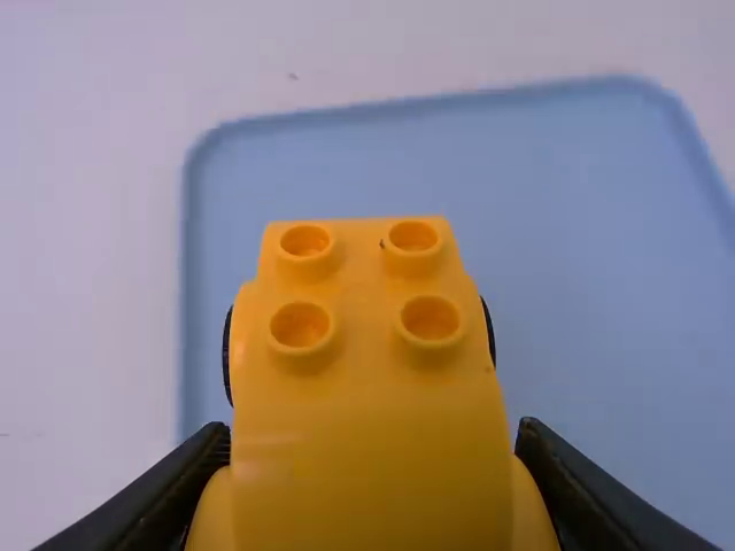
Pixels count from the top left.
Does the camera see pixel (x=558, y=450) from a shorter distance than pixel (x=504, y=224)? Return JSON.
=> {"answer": true}
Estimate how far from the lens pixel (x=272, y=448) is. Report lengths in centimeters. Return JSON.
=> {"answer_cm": 5}
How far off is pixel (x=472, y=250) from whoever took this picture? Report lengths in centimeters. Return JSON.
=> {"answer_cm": 22}
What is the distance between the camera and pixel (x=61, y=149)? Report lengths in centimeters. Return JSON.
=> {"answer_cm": 25}
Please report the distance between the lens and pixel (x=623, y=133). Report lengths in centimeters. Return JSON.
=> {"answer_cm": 24}
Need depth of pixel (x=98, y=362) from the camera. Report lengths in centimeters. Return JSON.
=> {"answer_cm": 21}
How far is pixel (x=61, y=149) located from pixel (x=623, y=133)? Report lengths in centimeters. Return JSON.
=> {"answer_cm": 31}
